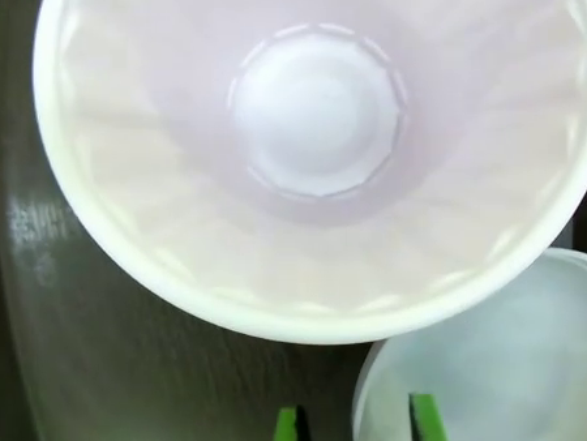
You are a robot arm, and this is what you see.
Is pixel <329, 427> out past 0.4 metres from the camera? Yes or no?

no

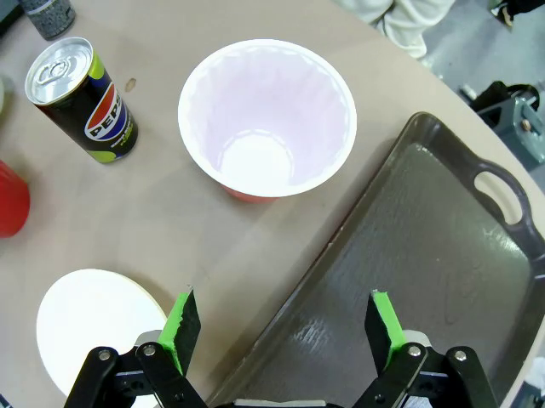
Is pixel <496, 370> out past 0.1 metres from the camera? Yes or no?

yes

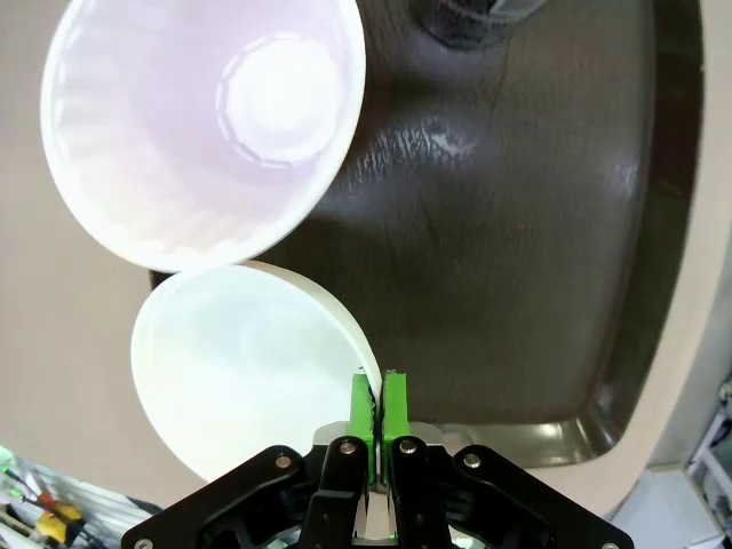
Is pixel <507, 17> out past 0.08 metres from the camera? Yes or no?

yes

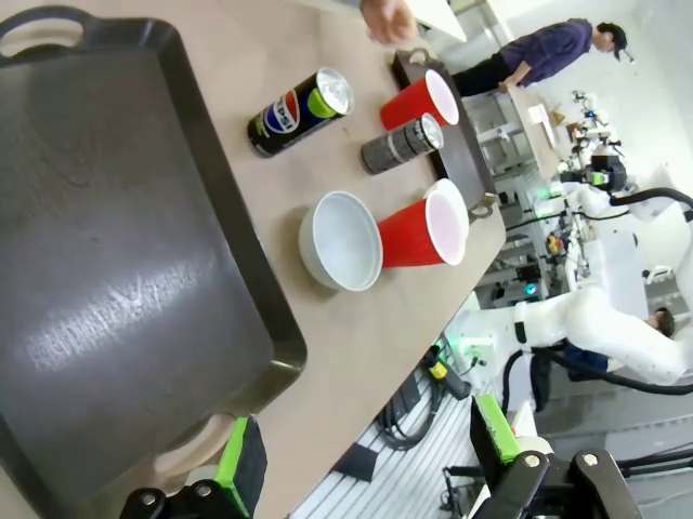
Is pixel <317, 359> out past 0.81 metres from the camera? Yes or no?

no

